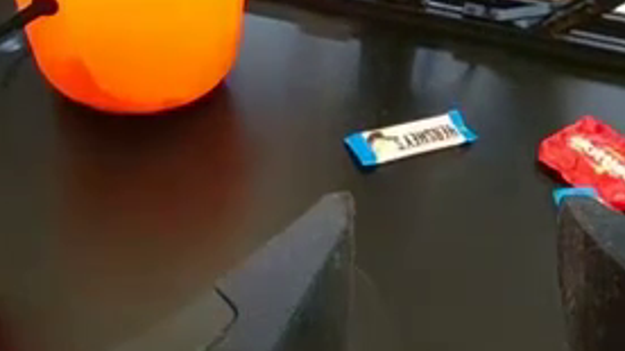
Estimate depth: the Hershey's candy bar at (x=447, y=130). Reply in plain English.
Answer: I'd say 0.556m.
